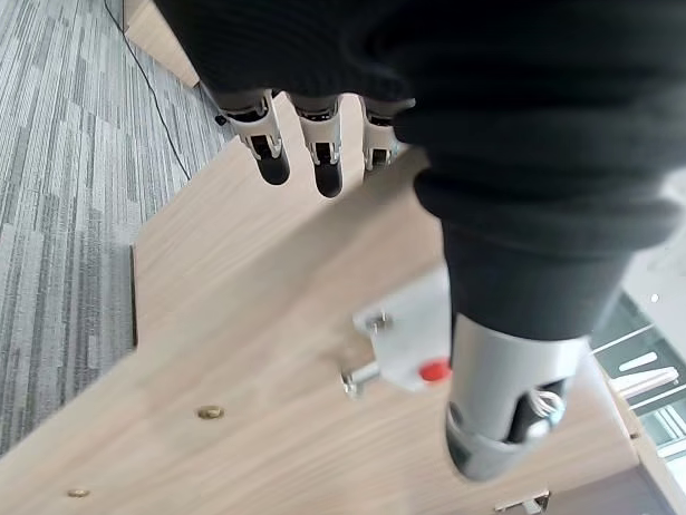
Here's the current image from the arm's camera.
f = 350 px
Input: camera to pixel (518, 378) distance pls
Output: It's roughly 6.2cm from the lens.
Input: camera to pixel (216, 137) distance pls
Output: It's roughly 171.5cm from the lens.
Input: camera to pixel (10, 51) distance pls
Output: It's roughly 111.4cm from the lens.
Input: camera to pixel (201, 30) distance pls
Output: It's roughly 7.0cm from the lens.
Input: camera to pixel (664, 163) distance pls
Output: It's roughly 4.4cm from the lens.
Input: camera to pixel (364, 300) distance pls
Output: It's roughly 9.8cm from the lens.
